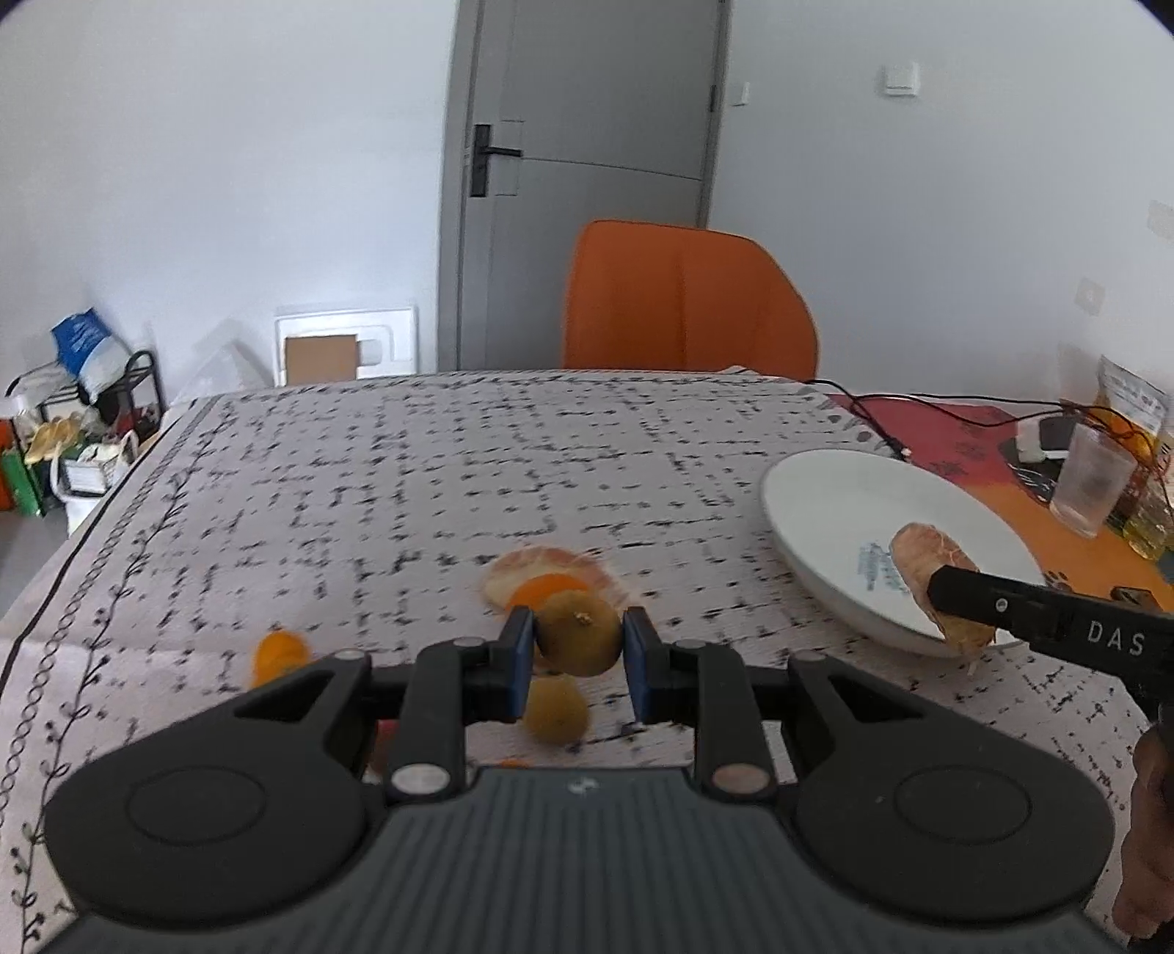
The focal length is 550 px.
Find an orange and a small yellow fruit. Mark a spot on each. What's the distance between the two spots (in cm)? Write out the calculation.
Orange: at (283, 650), depth ≈ 19.9 cm
Small yellow fruit: at (580, 637), depth ≈ 13.8 cm
Gap across the image ≈ 12.9 cm
Depth gap = 19.9 - 13.8 = 6.1 cm
Total distance = √(gap across the image² + depth gap²) = √(12.9² + 6.1²) = 14.3 cm
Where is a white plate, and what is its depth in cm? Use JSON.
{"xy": [837, 508], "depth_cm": 35.4}
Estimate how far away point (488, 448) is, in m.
0.399
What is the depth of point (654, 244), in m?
0.813
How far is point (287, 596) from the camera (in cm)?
24.7
